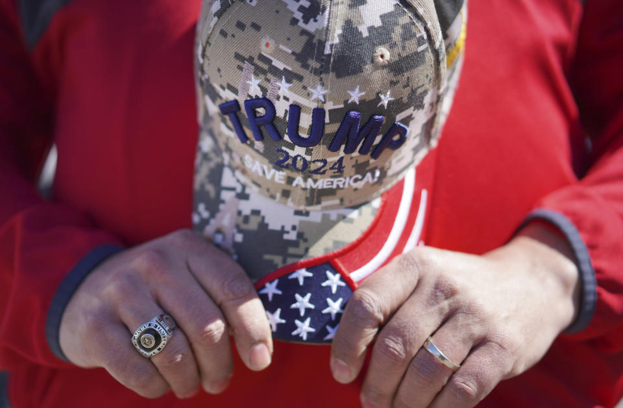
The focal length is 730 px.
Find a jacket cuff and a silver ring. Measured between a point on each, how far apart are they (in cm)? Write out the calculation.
Jacket cuff: at (580, 262), depth: about 54.3 cm
Silver ring: at (153, 335), depth: about 49.7 cm
Offset in the image plane: about 31.1 cm
Depth offset = 54.3 - 49.7 = 4.6 cm
Distance = sqrt(offset in the image plane^2 + depth offset^2) = sqrt(31.1^2 + 4.6^2) = 31.4 cm
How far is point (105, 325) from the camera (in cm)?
51.1
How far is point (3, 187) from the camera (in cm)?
59.2
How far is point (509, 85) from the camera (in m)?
0.588
